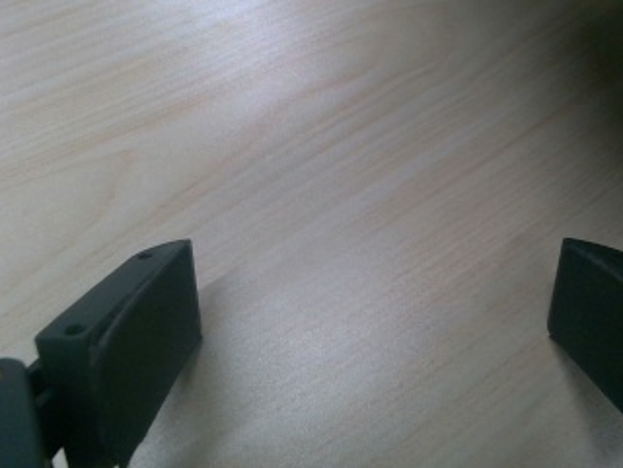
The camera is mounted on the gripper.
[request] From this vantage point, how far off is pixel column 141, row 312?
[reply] approx. 74 mm
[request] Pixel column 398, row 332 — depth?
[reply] approx. 120 mm
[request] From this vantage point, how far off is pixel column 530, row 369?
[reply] approx. 115 mm
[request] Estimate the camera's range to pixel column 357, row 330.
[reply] approx. 121 mm
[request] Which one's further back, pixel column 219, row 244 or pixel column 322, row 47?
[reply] pixel column 322, row 47
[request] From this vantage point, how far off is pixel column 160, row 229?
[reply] approx. 136 mm
